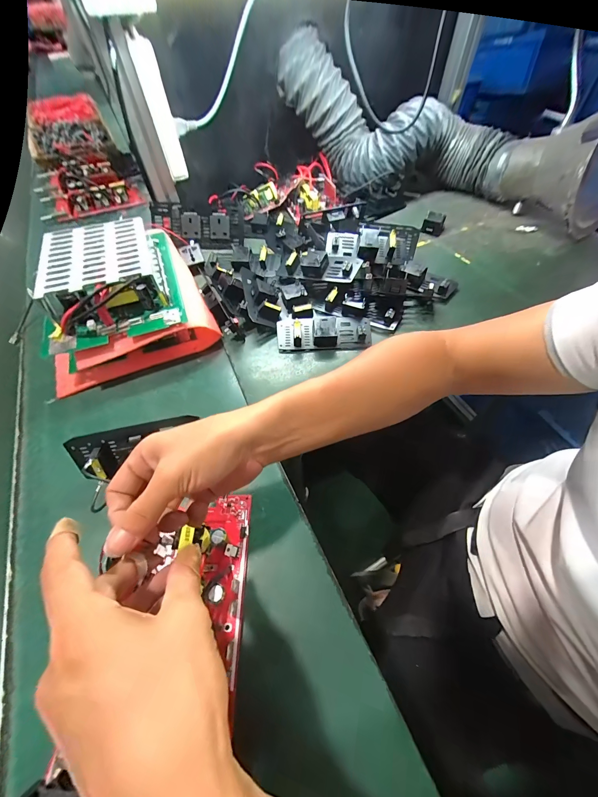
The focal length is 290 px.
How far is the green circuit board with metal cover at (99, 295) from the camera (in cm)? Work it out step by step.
Opposite edges: (30, 303), (174, 269)
Actual size: about 21.6 cm
Apparent size = sqrt((174 - 30)^2 + (303 - 269)^2) = 148 px
Distance = focal length * actual size / apparent size = 290 * 21.6 / 148 = 42.3 cm
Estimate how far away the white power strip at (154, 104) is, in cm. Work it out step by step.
Opposite edges: (133, 26), (180, 181)
Actual size: about 27.2 cm
Apparent size = sqrt((180 - 133)^2 + (181 - 26)^2) = 162 px
Distance = focal length * actual size / apparent size = 290 * 27.2 / 162 = 48.7 cm
